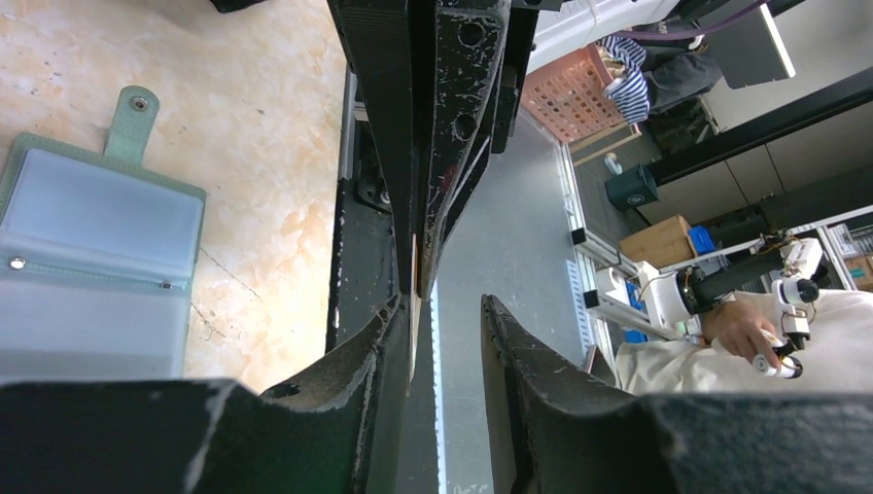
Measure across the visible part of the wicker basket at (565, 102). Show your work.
Physical size ≈ 14.9 cm
Edge pixels: (532, 114), (607, 84)
Apparent size = √((607 − 532)² + (114 − 84)²) = 81 px
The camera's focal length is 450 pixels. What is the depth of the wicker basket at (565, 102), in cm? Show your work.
Depth = focal length × physical size ÷ apparent size = 450 × 14.9 ÷ 81 = 82.8 cm
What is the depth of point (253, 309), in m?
0.329
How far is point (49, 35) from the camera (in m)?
0.286
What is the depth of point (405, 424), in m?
0.391
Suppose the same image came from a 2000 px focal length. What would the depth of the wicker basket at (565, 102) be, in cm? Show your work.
Depth = focal length × physical size ÷ apparent size = 2000 × 14.9 ÷ 81 = 367.9 cm
